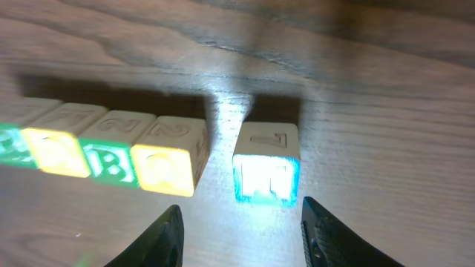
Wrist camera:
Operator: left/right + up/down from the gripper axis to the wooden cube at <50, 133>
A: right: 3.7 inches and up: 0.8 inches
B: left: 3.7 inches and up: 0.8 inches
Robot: B
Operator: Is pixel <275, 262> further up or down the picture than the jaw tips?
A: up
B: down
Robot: B
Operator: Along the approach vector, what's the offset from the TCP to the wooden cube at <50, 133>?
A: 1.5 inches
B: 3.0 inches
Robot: A
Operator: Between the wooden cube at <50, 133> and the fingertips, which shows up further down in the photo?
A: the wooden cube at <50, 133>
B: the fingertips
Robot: B
